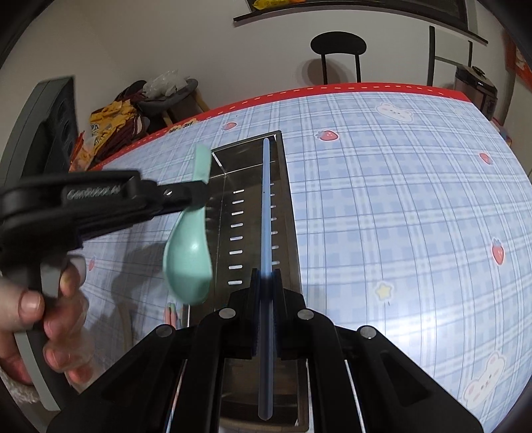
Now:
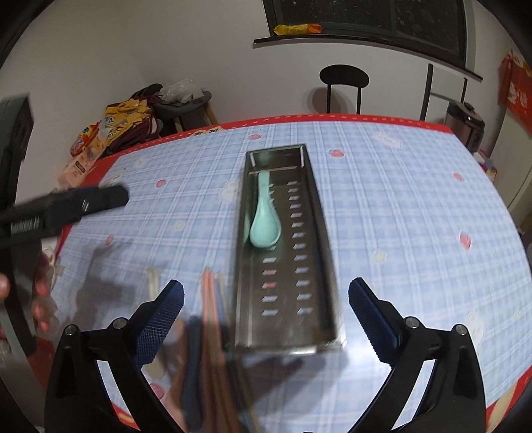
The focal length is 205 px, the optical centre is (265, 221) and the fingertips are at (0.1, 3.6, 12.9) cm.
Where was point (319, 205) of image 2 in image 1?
[292, 217]
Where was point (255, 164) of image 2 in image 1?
[221, 164]
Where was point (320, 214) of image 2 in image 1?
[291, 231]
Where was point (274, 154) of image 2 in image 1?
[241, 149]
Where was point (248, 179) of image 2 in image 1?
[212, 184]
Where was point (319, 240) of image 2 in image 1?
[289, 272]
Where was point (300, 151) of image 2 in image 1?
[274, 141]
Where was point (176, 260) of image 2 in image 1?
[143, 292]
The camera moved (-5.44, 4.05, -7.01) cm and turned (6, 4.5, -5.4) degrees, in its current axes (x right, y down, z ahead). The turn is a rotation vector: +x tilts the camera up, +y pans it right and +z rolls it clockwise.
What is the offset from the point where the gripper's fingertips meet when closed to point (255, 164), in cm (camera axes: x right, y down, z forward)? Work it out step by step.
In image 1: (221, 164)
Lens distortion: small
Corrected for the turn = (221, 164) rotated by (-6, -4.5, 5.4) degrees = (210, 181)
Disparity in x = 210 − 255 = -45 px
Pixels from centre = 210 − 265 = -55 px
Depth = (focal length × move right − pixels from centre × move ahead) / disparity = (205 × (-5.44) − (-55) × (-7.01)) / (-45) = (-1115.2 − 385.55) / (-45) = -1500.75 / (-45) = 33.4 cm
Right of the camera ≈ -1.7 cm
Down from the camera ≈ -9.5 cm
From the fingertips = (right, down, depth) − fingertips = (-1.7, -9.5, 33.4) − (0.1, 3.6, 12.9) = (-1.8, -13.1, 20.5) cm
Would closing now pinch that exact spot? no
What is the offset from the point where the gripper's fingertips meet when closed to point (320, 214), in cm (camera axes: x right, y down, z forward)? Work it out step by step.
In image 1: (291, 231)
Lens distortion: small
Corrected for the turn = (291, 231) rotated by (-6, -4.5, 5.4) degrees = (273, 254)
Disparity in x = 273 − 320 = -47 px
Pixels from centre = 273 − 265 = 8 px
Depth = (focal length × move right − pixels from centre × move ahead) / disparity = (205 × (-5.44) − 8 × (-7.01)) / (-47) = (-1115.2 − (-56.08)) / (-47) = -1059.12 / (-47) = 22.5 cm
Right of the camera ≈ 6.2 cm
Down from the camera ≈ -0.9 cm
From the fingertips = (right, down, depth) − fingertips = (6.2, -0.9, 22.5) − (0.1, 3.6, 12.9) = (6.1, -4.5, 9.6) cm
Would closing now pinch that exact spot? no
